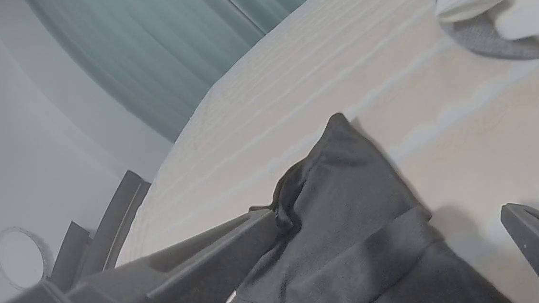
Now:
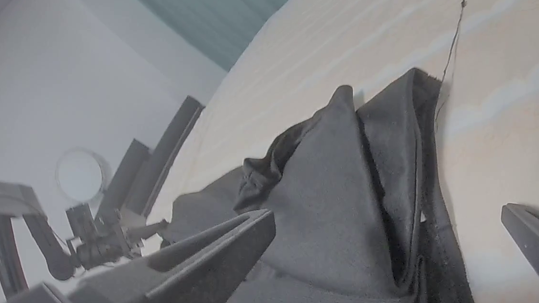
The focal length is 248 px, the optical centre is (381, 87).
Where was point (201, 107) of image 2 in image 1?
[145, 181]
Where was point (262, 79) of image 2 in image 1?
[200, 218]
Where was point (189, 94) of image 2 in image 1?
[130, 168]
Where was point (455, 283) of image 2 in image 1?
on the gripper
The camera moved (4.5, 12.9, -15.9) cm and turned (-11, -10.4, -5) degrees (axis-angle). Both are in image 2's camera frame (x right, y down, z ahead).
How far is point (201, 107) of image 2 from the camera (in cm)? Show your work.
In image 1: (145, 181)
Lens distortion: too large to triangulate
Depth by eye ≈ 215.1 cm
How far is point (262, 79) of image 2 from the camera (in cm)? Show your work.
In image 1: (200, 218)
Lens distortion: too large to triangulate
Depth by eye ≈ 53.2 cm
